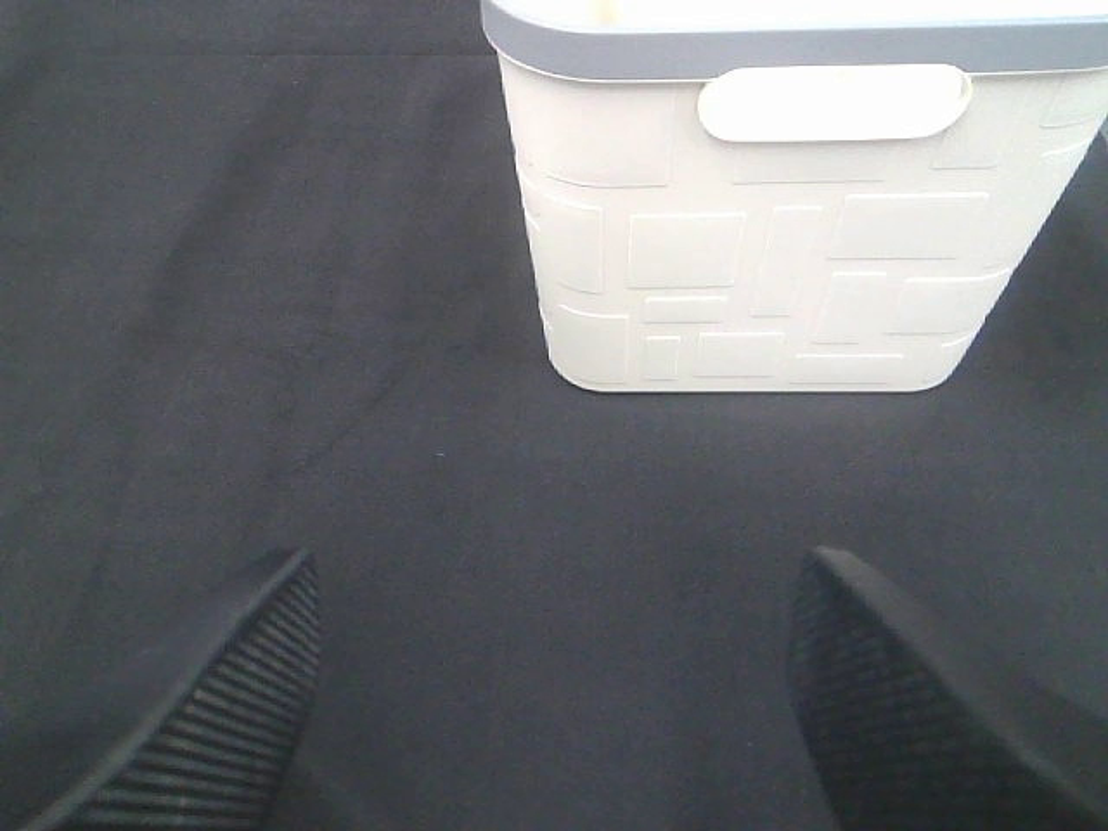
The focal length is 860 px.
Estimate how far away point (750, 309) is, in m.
0.42
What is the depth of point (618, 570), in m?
0.41
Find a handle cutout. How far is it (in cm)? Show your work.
Location: (831, 103)
Edges: (698, 106), (970, 102)
Span in pixels = sqrt((970 - 698)**2 + (106 - 102)**2) = 272 px
Real span ~ 9.7 cm
Depth = focal length * real span / span in pixels = 860 * 9.7 / 272 = 30.7 cm
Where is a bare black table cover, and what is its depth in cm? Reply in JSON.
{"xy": [262, 312], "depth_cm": 53.6}
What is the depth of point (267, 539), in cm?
43.0
